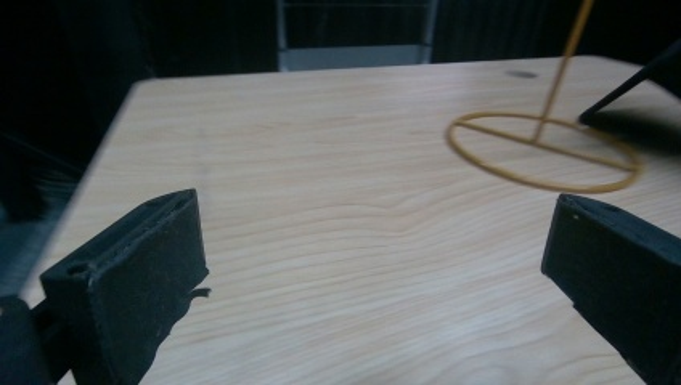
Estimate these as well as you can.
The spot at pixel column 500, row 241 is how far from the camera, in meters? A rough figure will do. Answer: 0.21 meters
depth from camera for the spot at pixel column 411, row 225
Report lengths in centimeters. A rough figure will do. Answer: 22 centimeters
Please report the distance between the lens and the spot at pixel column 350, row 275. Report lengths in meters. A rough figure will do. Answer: 0.19 meters
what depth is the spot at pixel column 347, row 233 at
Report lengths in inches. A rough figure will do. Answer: 8 inches
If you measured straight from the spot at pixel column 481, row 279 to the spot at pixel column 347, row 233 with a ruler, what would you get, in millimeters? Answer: 79 millimeters
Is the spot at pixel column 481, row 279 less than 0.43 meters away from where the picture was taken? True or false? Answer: true
